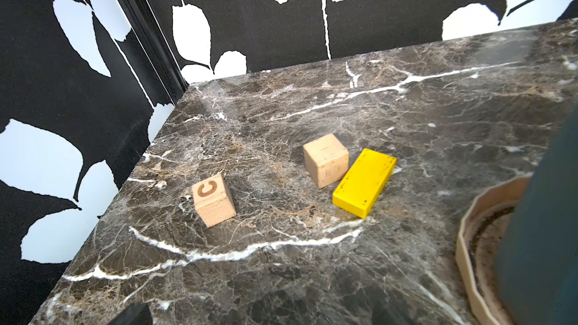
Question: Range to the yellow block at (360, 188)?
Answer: 0.185m.

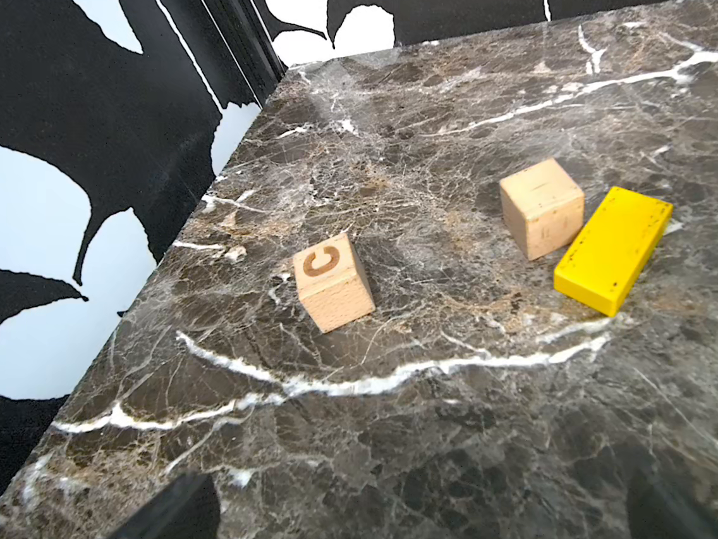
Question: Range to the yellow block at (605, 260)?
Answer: 0.184m.

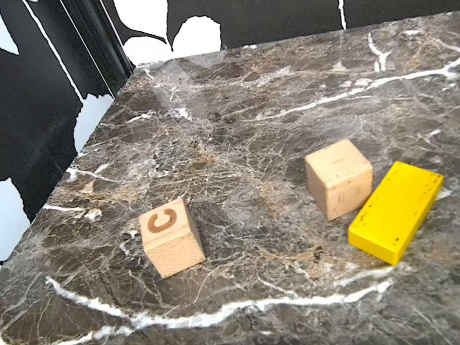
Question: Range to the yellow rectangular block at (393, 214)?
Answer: 0.186m.

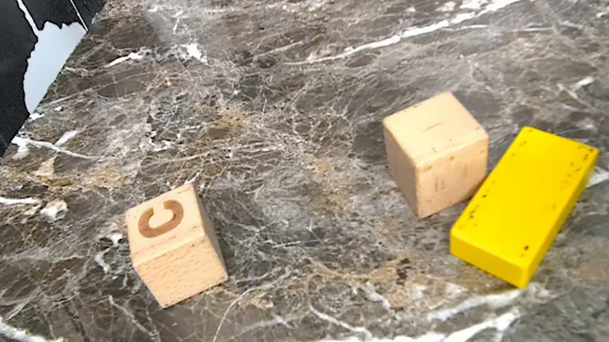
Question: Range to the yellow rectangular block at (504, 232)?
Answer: 0.182m.

